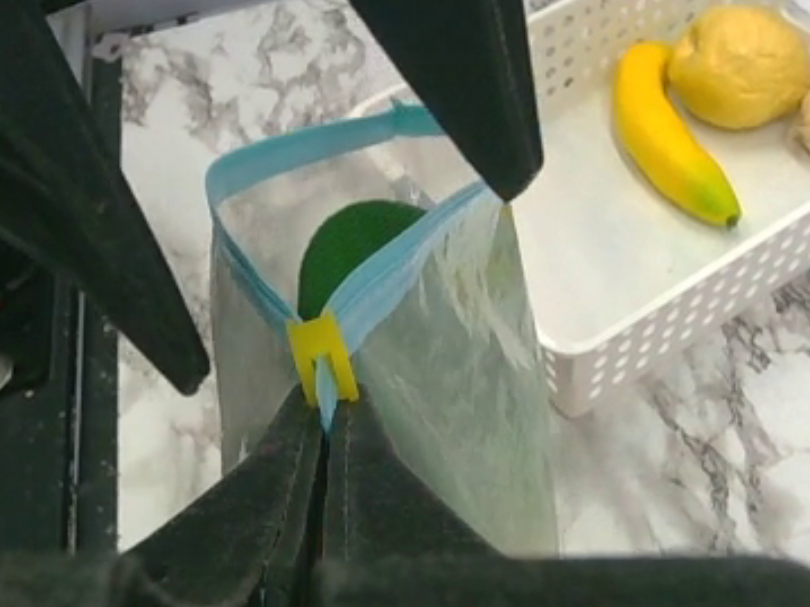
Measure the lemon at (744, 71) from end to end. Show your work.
Actual size ≈ 7.8 cm
Endpoints: (695, 22), (786, 112)
Size in pixels = √((786 − 695)² + (112 − 22)²) = 128 px
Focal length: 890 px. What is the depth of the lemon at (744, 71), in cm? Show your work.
Depth = focal length × actual size ÷ size in pixels = 890 × 7.8 ÷ 128 = 54.2 cm
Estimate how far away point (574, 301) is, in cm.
50.8
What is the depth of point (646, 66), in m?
0.56
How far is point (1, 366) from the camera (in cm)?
53.9
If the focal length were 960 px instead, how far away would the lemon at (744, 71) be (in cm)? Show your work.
Depth = focal length × actual size ÷ size in pixels = 960 × 7.8 ÷ 128 = 58.5 cm
